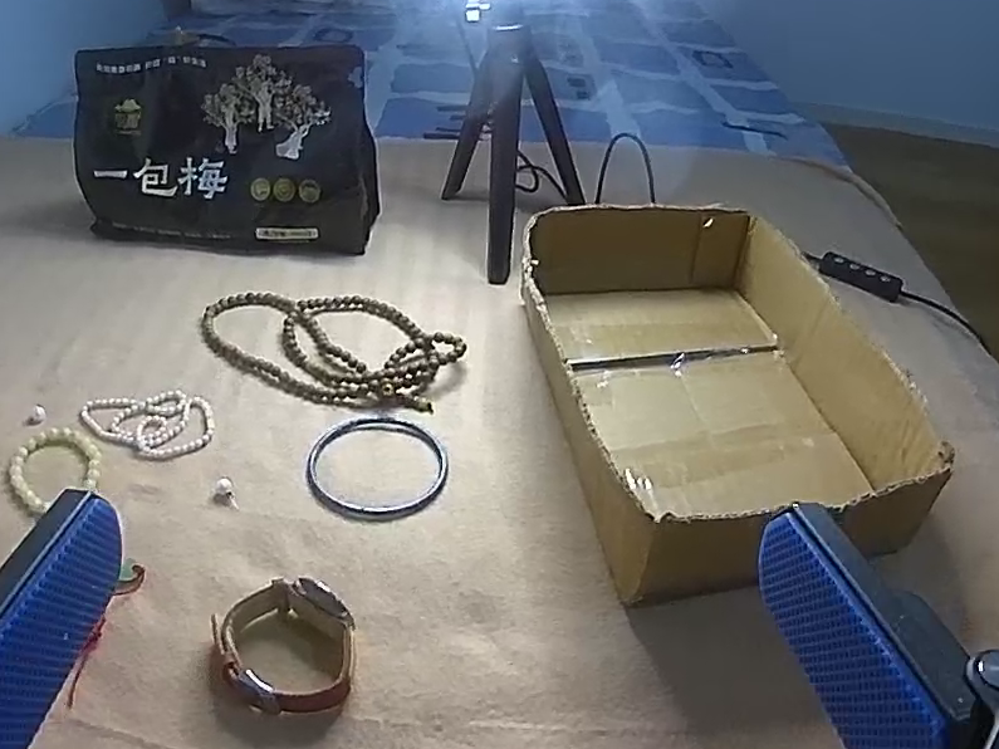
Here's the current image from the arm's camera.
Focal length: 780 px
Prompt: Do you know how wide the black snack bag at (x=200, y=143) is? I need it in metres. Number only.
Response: 0.151

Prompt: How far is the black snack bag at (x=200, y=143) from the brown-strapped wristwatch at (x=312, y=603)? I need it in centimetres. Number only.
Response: 37.5

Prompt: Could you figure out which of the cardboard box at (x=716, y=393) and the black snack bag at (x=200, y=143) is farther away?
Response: black snack bag

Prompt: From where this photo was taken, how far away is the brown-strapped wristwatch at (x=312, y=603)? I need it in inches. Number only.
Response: 11.8

